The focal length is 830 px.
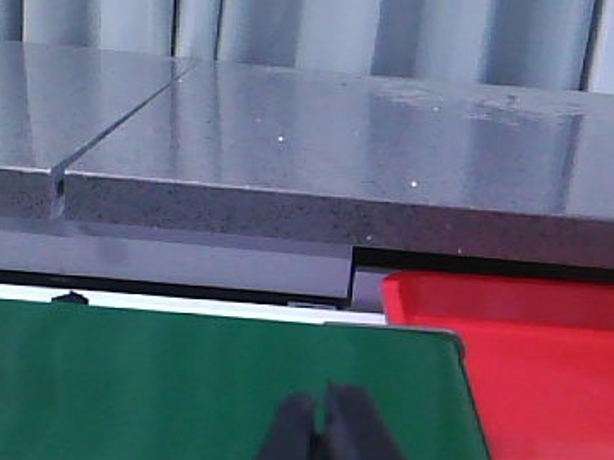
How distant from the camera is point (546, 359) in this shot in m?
0.591

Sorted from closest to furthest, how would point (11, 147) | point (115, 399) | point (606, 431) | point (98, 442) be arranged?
1. point (98, 442)
2. point (115, 399)
3. point (606, 431)
4. point (11, 147)

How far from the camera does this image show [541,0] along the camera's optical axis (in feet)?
4.054

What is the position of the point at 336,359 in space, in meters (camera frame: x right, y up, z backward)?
(0.015, -0.067, -0.432)

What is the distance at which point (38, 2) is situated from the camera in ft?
4.028

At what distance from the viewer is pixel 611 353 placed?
0.605 m

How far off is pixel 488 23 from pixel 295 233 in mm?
734

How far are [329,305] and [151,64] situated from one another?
22.37 inches

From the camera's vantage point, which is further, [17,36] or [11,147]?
[17,36]

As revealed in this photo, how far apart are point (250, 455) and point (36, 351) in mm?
135

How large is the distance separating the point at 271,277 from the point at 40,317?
23.0cm

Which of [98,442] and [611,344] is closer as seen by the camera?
[98,442]

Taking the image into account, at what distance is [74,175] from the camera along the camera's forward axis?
2.027 feet

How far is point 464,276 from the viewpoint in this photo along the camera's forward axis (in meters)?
0.635

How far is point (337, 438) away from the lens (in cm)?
9.7

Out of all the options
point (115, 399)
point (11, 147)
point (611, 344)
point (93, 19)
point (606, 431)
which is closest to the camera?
point (115, 399)

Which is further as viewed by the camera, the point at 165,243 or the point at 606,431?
the point at 165,243

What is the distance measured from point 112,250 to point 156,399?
29.2cm

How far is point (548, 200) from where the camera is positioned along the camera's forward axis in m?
0.634

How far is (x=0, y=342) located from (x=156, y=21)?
88.1 centimetres

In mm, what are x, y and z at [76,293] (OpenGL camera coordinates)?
(-177, -49, -649)

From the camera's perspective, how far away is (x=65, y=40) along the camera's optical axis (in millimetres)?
1260

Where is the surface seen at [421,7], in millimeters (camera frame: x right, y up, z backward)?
(174, 337, -1267)
